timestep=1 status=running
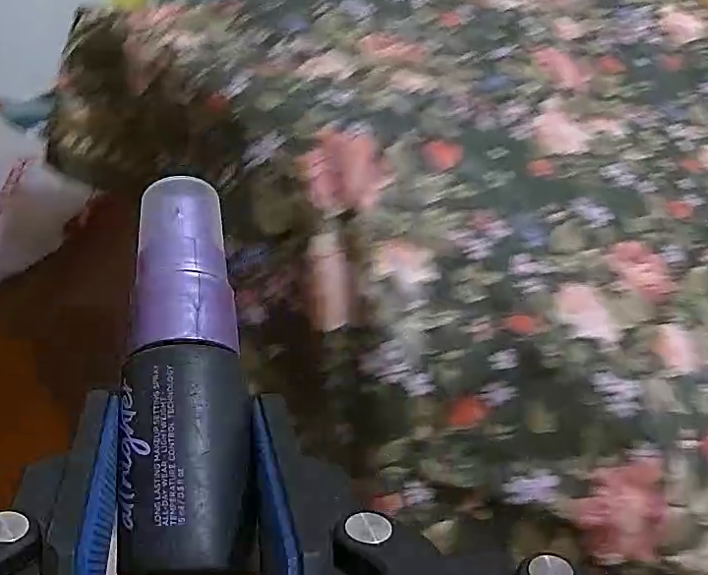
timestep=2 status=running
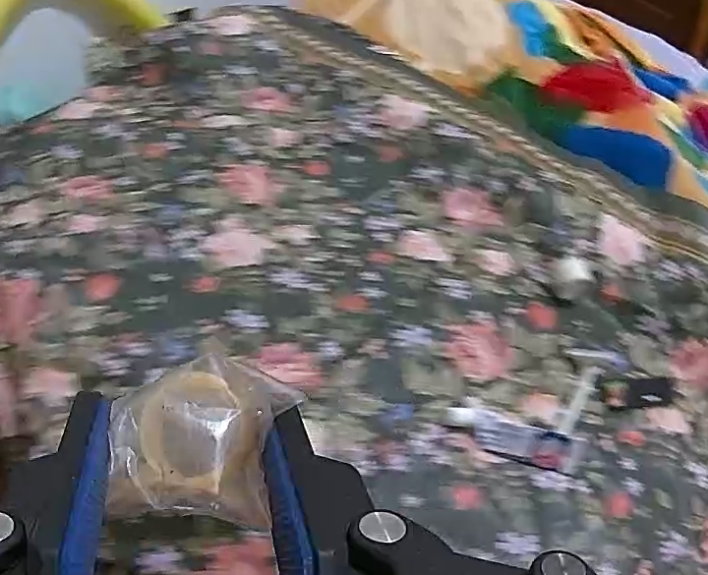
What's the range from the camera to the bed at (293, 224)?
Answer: 56.5 cm
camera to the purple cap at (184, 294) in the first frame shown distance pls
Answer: 11.3 cm
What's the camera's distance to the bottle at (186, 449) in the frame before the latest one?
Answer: 9.5 cm
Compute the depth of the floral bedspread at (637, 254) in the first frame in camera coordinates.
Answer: 39.3 cm
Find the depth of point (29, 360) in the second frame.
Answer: 39.4 cm
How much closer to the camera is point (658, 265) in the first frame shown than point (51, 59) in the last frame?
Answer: 74.1 cm
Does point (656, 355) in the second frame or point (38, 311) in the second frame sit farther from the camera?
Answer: point (656, 355) in the second frame
